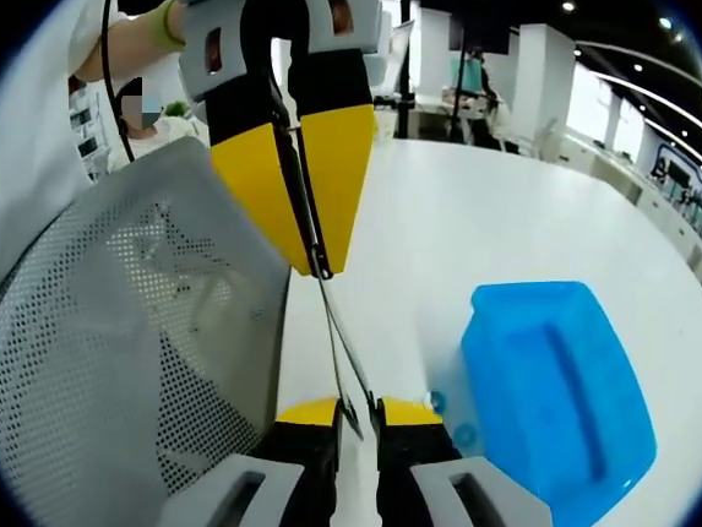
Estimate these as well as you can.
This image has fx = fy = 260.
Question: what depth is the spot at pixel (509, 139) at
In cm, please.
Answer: 163.6 cm

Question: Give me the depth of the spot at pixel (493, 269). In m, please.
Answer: 0.244 m

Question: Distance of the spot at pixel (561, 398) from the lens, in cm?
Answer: 12.7 cm

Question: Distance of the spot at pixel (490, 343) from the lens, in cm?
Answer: 13.1 cm

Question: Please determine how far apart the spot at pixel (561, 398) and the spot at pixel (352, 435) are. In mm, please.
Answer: 161 mm

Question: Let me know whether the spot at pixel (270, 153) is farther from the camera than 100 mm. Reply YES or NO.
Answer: NO

